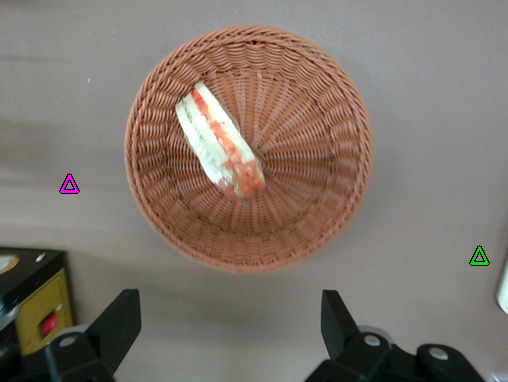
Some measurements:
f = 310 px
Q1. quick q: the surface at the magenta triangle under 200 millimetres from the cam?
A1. no

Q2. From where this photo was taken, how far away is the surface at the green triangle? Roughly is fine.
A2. 449 millimetres

